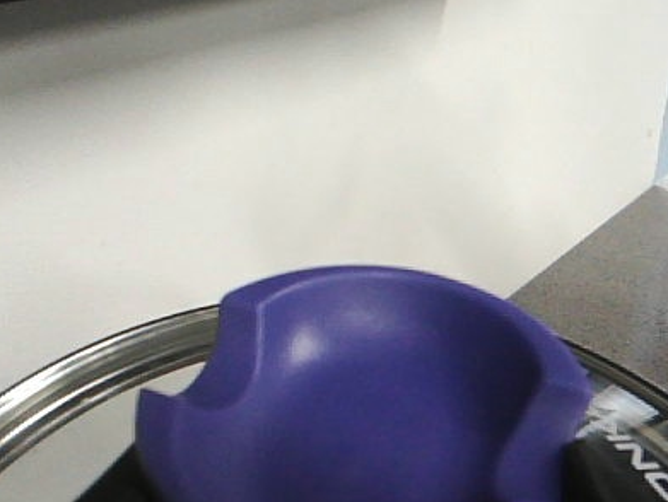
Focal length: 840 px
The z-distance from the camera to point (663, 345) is 60 cm.
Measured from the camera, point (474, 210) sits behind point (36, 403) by 41 cm.
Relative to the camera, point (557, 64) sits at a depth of 62 cm.
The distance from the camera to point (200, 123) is 38 cm.
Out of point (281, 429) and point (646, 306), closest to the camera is point (281, 429).
